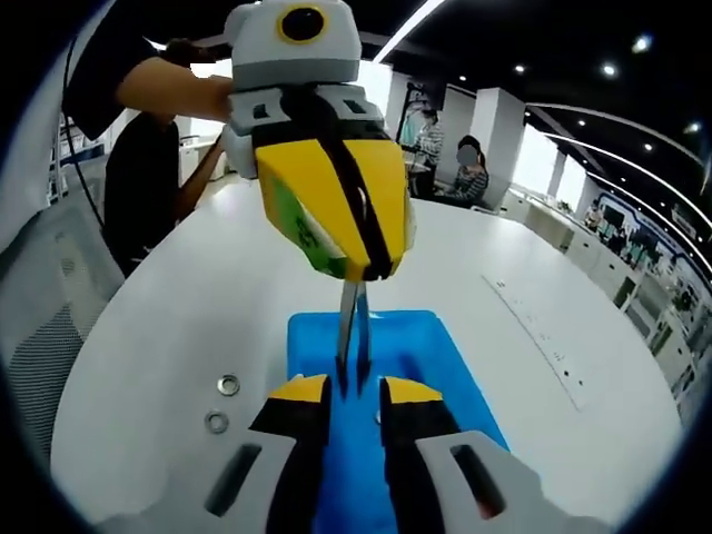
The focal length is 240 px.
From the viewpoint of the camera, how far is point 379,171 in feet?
0.223

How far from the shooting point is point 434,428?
0.214ft

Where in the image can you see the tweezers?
(346, 319)

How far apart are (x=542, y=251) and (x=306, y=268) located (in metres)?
0.747

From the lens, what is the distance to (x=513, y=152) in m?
3.168

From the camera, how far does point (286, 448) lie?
53mm

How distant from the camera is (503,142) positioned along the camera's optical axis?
306.3 centimetres

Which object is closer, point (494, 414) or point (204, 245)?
point (494, 414)

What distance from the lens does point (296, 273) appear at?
0.301 meters

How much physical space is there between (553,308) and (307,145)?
479 millimetres

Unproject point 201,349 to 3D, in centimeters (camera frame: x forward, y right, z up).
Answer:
(17.4, -14.4, -7.2)

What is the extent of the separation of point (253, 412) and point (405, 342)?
14.4 centimetres

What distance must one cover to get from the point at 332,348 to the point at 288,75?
200 mm

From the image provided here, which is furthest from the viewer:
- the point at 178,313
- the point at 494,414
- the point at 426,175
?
the point at 426,175

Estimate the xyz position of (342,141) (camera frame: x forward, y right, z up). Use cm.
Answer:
(7.3, -0.5, 4.6)

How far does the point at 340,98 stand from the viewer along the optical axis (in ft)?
0.336

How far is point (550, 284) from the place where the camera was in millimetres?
411

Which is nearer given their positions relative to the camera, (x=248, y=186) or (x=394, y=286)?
(x=394, y=286)
